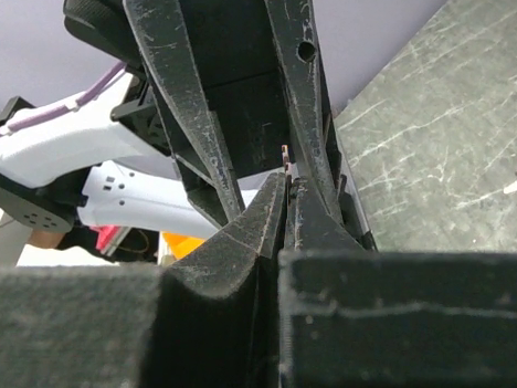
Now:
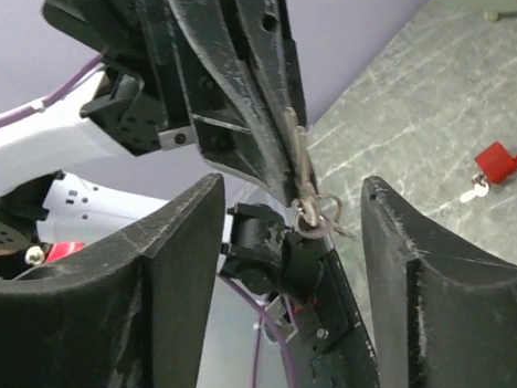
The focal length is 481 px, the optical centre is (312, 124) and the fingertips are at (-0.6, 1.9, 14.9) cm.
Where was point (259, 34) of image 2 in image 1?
[294, 64]
